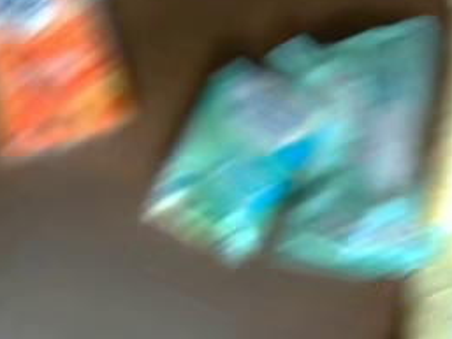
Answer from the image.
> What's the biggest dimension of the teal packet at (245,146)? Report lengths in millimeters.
91 mm or so.
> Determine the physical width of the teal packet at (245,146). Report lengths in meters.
Around 0.051 m across.
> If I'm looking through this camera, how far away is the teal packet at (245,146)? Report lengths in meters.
I'd estimate 0.248 m.
